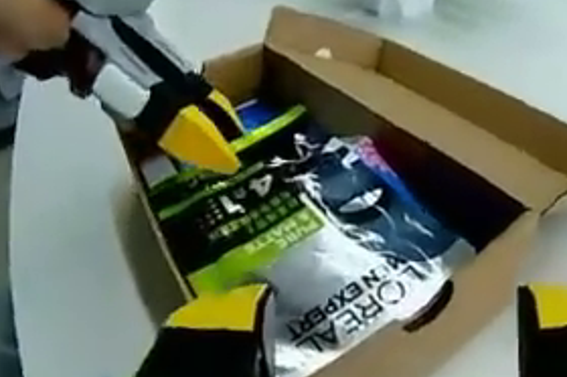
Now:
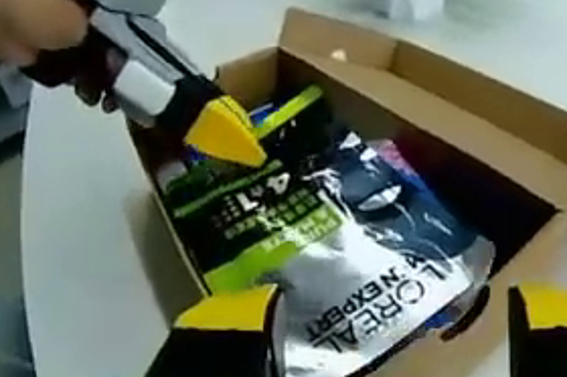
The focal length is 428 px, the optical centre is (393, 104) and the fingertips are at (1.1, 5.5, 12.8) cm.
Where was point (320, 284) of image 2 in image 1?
[303, 285]
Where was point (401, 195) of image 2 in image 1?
[382, 198]
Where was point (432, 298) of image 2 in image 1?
[412, 299]
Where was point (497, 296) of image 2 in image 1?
[464, 293]
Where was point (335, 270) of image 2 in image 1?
[317, 272]
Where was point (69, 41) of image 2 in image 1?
[57, 41]
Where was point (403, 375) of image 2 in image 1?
[369, 368]
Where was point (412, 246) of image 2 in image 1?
[393, 247]
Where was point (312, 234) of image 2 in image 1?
[294, 235]
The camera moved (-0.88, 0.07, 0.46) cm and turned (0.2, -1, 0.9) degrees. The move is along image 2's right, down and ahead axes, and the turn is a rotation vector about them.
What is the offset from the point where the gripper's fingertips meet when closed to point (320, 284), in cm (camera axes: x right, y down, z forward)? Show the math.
Match in image 1: (303, 285)
Lens distortion: too large to triangulate
Estimated depth ≈ 17.5 cm
Right of the camera ≈ -3.2 cm
Down from the camera ≈ 8.0 cm
From the fingertips = (right, down, depth) − fingertips = (-3.2, 8.0, 17.5) − (1.1, 5.5, 12.8) = (-4.3, 2.5, 4.7) cm
Between the fingers? no
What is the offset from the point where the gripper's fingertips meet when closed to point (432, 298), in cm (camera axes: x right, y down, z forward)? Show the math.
Match in image 1: (412, 299)
Lens distortion: too large to triangulate
Estimated depth ≈ 16.9 cm
Right of the camera ≈ 1.7 cm
Down from the camera ≈ 8.3 cm
From the fingertips = (right, down, depth) − fingertips = (1.7, 8.3, 16.9) − (1.1, 5.5, 12.8) = (0.6, 2.8, 4.1) cm
Between the fingers? no
